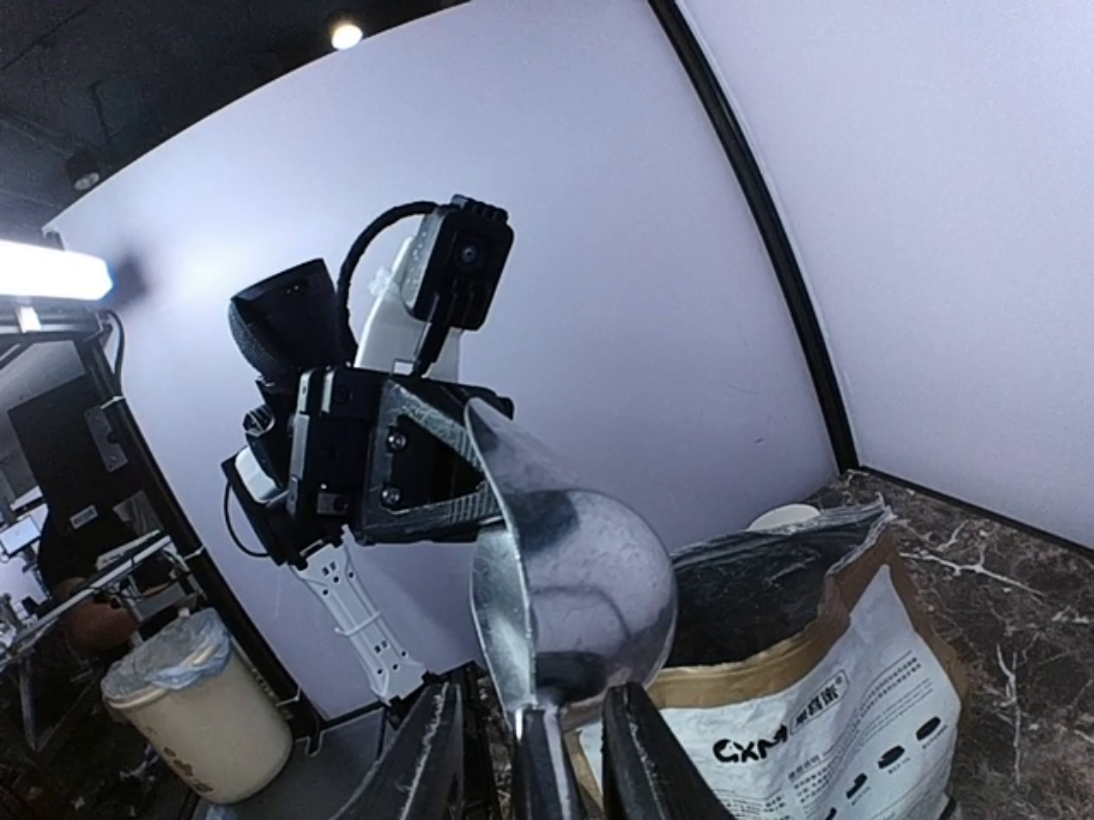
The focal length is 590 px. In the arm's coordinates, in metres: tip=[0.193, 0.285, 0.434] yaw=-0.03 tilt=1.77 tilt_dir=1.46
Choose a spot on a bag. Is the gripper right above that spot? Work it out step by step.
Bag: pixel (821, 684)
Where the gripper would land: (540, 720)
Gap right in the image ≈ 0.085 m
Gap up in the image ≈ 0.131 m
Image right, in the arm's axes = (cos(yaw), sin(yaw)) = (cos(-0.03), sin(-0.03)) = (1.000, -0.030)
Image up, in the arm's axes = (-sin(yaw), cos(yaw)) = (0.030, 1.000)
Move = gap right × image right + gap up × image up = 0.085 × (1.000, -0.030) + 0.131 × (0.030, 1.000) = (0.089, 0.128) m
New position = tip + move = (0.193, 0.285) + (0.089, 0.128) = (0.282, 0.413) m
Distance to move = √(0.089² + 0.128²) = 0.156 m
Lined up (within 0.02 m)? 0.156 ≥ 0.02, so no
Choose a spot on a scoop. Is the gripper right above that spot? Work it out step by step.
Scoop: pixel (573, 581)
Where the gripper would land: (540, 720)
Gap right in the image ≈ 0.013 m
Gap up in the image ≈ 0.018 m
Image right, in the arm's axes = (cos(yaw), sin(yaw)) = (cos(-0.03), sin(-0.03)) = (1.000, -0.030)
Image up, in the arm's axes = (-sin(yaw), cos(yaw)) = (0.030, 1.000)
Move = gap right × image right + gap up × image up = 0.013 × (1.000, -0.030) + 0.018 × (0.030, 1.000) = (0.014, 0.018) m
New position = tip + move = (0.193, 0.285) + (0.014, 0.018) = (0.207, 0.303) m
Distance to move = √(0.014² + 0.018²) = 0.023 m
Lined up (within 0.02 m)? 0.023 ≥ 0.02, so no
